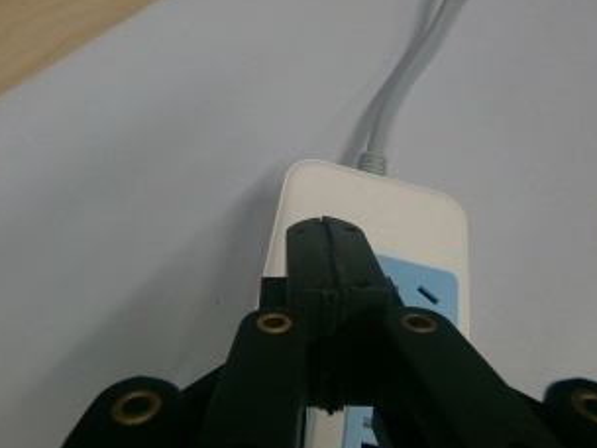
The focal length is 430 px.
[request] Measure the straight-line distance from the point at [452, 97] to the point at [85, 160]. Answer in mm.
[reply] 183 mm
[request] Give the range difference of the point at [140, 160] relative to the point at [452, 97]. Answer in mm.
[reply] -55 mm
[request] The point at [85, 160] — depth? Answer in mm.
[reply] 168 mm
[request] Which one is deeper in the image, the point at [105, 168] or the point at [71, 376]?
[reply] the point at [105, 168]
